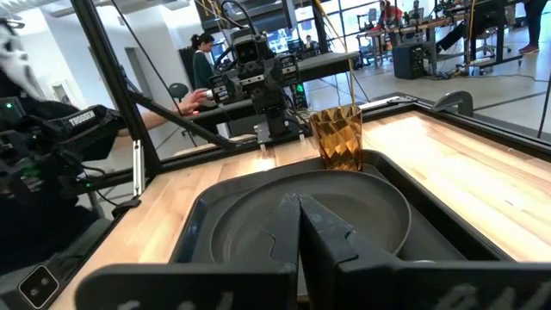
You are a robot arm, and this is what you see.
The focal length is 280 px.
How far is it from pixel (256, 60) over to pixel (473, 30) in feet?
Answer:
15.7
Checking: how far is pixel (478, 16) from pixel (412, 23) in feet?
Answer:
3.2
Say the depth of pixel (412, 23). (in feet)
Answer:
15.3
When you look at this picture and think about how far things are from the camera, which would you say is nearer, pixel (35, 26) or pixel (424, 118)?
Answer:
pixel (424, 118)
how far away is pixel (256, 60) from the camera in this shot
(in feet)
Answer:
1.9
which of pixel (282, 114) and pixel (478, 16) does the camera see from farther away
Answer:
pixel (478, 16)
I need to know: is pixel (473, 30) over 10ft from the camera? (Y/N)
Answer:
Y
